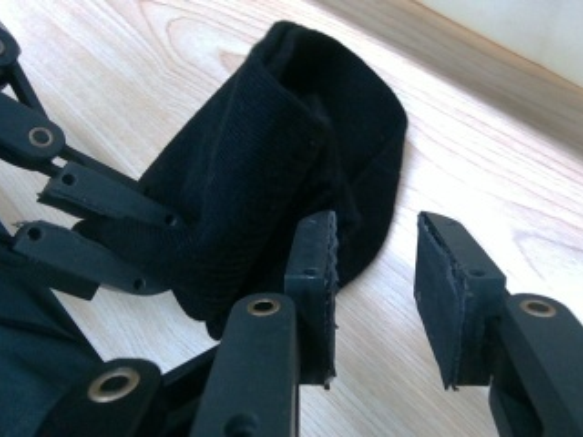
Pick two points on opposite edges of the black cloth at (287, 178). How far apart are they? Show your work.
Physical span ≈ 10.2 cm
Edges: (175, 293), (382, 82)
Span in the image = √((382 - 175)² + (293 - 82)²) = 296 px
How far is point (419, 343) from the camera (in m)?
0.13
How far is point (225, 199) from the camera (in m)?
0.10
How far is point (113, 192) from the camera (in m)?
0.09
